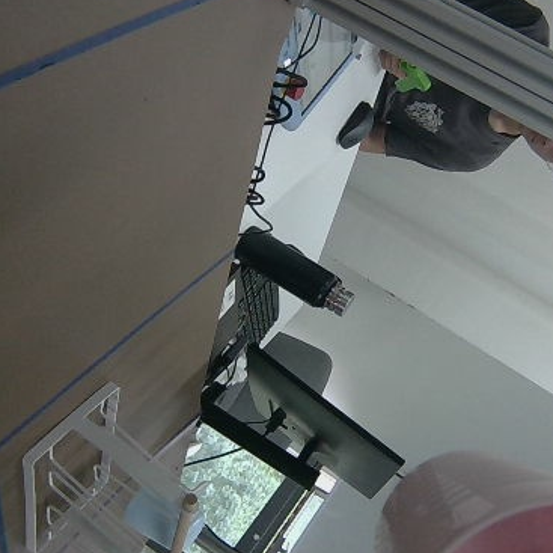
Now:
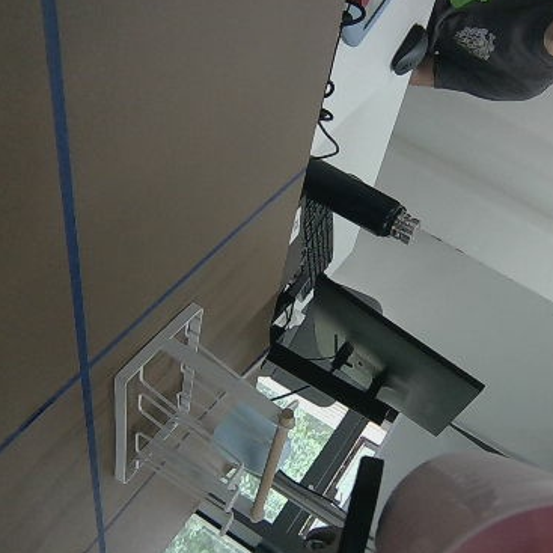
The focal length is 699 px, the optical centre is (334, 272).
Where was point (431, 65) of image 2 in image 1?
[382, 134]
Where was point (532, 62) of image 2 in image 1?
[478, 137]
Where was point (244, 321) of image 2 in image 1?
[169, 393]
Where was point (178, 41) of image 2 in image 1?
[81, 163]
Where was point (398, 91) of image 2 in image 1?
[345, 161]
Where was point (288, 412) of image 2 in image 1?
[192, 496]
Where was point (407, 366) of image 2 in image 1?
[335, 437]
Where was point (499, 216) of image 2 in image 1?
[452, 274]
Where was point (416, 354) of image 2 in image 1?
[341, 427]
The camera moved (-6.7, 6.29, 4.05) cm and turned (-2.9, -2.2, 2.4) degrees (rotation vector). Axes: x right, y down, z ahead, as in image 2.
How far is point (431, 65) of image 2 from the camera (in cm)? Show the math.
In image 1: (382, 134)
Lens distortion: small
With the camera's turn undone = (382, 134) rotated by (2.9, 2.2, -2.4) degrees = (403, 94)
Shift in y = 94 - 65 = 29 px
Pixels from centre = 94 - 272 = -178 px
Depth = (focal length * move down - pixels from centre * move ahead) / shift = (699 * 6.29 - (-178) * 4.05) / 29 = (4396.71 - (-720.9)) / 29 = 5117.61 / 29 = 176.5 cm
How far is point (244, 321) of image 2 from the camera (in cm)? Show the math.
In image 1: (169, 393)
Lens distortion: small
With the camera's turn undone = (169, 393) rotated by (2.9, 2.2, -2.4) degrees = (203, 362)
Shift in x = 203 - 244 = -41 px
Pixels from centre = 203 - 334 = -131 px
Depth = (focal length * move right - pixels from centre * move ahead) / shift = (699 * (-6.7) - (-131) * 4.05) / (-41) = (-4683.3 - (-530.55)) / (-41) = -4152.75 / (-41) = 101.3 cm
